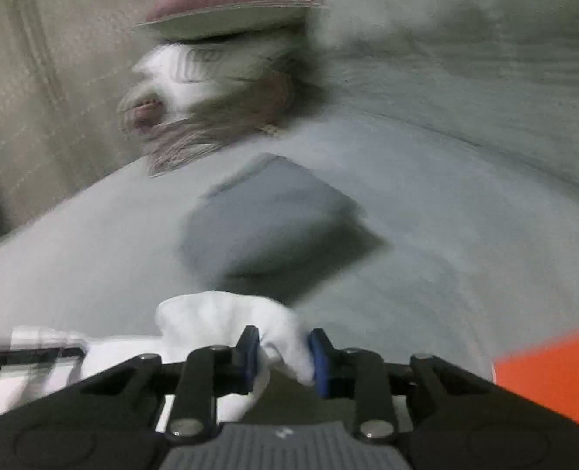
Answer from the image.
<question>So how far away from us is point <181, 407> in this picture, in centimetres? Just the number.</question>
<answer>6.2</answer>
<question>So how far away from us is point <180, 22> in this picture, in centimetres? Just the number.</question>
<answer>54.9</answer>
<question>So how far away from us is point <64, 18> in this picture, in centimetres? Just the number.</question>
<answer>152.9</answer>
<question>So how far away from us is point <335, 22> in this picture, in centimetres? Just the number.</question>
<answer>51.3</answer>
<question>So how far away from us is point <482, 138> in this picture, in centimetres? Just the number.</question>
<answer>28.7</answer>
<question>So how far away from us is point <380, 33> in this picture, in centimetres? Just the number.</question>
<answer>40.2</answer>
